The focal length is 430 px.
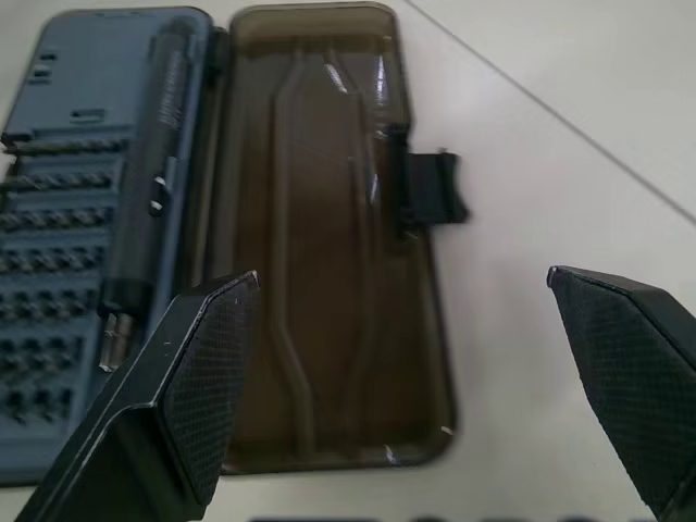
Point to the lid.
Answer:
(326, 228)

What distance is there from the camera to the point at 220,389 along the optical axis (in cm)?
7.5

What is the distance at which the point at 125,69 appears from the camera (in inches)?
7.36

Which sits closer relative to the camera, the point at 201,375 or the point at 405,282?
the point at 201,375

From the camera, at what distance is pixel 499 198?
0.564 feet

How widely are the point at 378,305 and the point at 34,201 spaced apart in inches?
5.21

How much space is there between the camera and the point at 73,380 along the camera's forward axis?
12.5cm

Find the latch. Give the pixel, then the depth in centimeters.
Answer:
[431, 187], 17.1 centimeters

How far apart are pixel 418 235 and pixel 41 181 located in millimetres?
144

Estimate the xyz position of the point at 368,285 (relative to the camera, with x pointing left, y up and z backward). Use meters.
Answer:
(-0.009, -0.009, -0.151)

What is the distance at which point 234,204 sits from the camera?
0.550 feet

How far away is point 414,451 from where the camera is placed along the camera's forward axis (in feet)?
0.400

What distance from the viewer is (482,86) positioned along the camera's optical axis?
20.3cm

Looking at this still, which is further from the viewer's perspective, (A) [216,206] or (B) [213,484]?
(A) [216,206]

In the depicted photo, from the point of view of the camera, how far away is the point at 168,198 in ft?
0.514

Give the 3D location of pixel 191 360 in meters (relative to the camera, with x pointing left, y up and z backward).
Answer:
(0.023, -0.015, -0.065)

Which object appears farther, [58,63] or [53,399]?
[58,63]

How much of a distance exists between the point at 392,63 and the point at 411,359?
144mm

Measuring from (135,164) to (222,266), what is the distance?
4.9 cm
